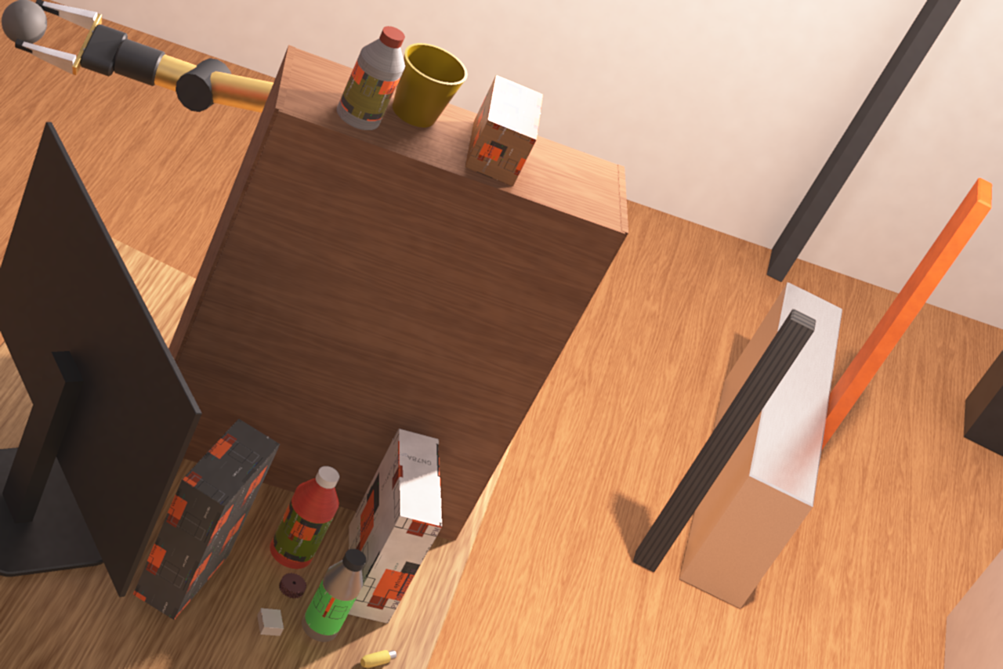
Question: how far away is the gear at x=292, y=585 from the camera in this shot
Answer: 270cm

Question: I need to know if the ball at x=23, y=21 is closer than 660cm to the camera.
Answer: Yep

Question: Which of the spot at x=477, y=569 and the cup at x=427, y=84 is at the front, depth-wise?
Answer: The cup at x=427, y=84

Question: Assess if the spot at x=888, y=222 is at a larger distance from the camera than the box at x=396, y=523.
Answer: Yep

